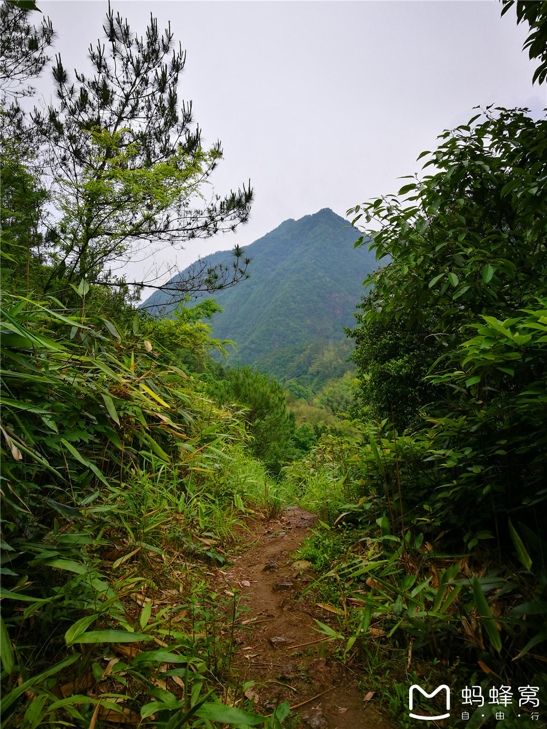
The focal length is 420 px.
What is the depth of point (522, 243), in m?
1.605
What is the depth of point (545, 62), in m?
1.497
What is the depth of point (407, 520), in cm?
157.2
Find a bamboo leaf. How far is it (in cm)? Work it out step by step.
Position in the image: (110, 637)
Endpoints: (74, 637), (151, 636)
Size in the image = √((151 - 74)² + (637 - 636)²) = 77 px
Physical size ≈ 20.0 cm
Distance = focal length × physical size / size in the image = 420 × 20.0 / 77 = 109.1 cm
